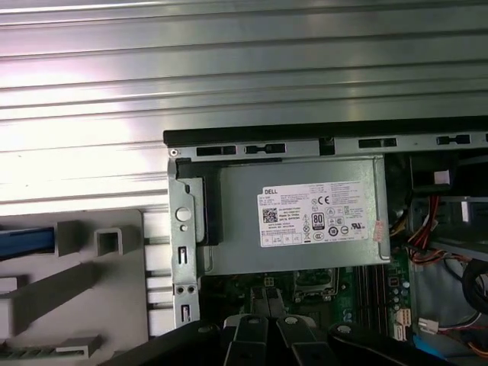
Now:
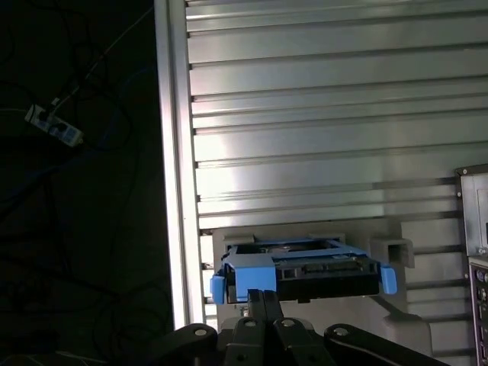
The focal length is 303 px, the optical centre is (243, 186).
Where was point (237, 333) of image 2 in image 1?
on the gripper
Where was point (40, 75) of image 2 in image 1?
out of view
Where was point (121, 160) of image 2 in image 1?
hidden
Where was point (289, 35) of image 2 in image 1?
[46, 34]
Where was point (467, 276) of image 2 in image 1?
hidden
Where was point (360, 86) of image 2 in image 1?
[112, 83]
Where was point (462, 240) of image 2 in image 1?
hidden
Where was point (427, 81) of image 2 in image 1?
[176, 79]
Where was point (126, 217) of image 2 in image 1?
hidden
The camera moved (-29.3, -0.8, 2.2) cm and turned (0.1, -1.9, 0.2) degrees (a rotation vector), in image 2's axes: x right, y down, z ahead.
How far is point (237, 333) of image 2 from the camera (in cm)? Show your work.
Match in image 1: it moves with the camera, so can't triangulate
Depth ≈ 10.2 cm
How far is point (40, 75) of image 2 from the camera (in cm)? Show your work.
Match in image 1: out of view, so can't triangulate
Depth ≈ 121.1 cm
